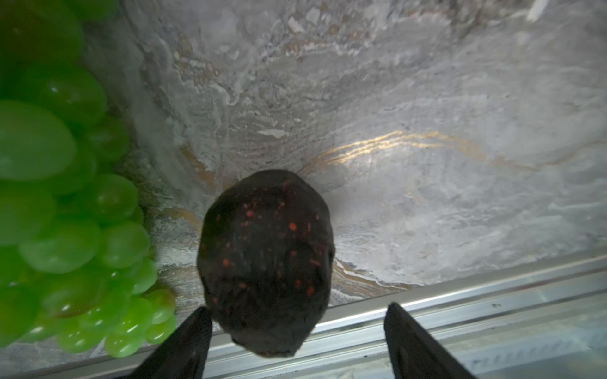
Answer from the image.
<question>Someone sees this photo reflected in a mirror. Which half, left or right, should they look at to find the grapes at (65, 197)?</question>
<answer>right</answer>
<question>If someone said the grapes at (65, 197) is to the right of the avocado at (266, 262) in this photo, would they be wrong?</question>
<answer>yes</answer>
